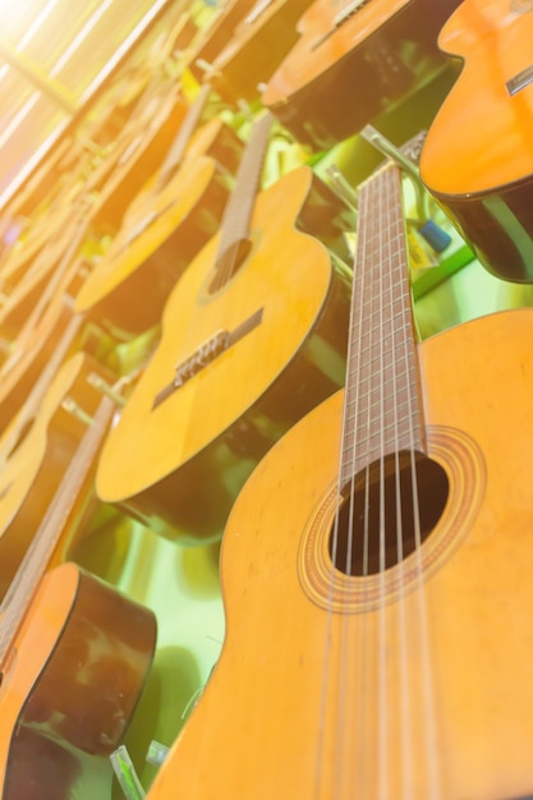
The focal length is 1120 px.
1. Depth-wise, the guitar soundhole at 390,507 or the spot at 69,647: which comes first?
The guitar soundhole at 390,507 is the nearer one.
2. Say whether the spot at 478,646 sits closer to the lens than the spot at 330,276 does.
yes
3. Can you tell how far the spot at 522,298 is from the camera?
Around 0.897m.
